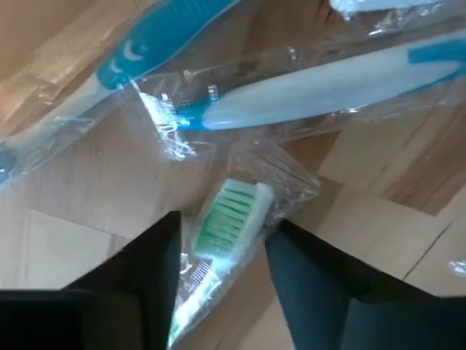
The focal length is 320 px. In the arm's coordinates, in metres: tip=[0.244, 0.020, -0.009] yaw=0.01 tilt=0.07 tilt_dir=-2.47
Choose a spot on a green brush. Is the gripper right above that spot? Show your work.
Green brush: at (223, 228)
Where the gripper would land: (226, 232)
Error right in the picture ≈ -0.001 m
Error up in the picture ≈ 0.008 m
Picture right, in the arm's axes = (cos(yaw), sin(yaw)) = (cos(0.01), sin(0.01)) = (1.000, 0.010)
Picture up, in the arm's axes = (-sin(yaw), cos(yaw)) = (-0.010, 1.000)
Move = error right × picture right + error up × picture up = -0.001 × (1.000, 0.010) + 0.008 × (-0.010, 1.000) = (-0.001, 0.008) m
New position = tip + move = (0.244, 0.020) + (-0.001, 0.008) = (0.243, 0.028) m
Distance to move = √((-0.001)² + 0.008²) = 0.008 m
Lined up (within 0.02 m)? 0.008 < 0.02, so yes
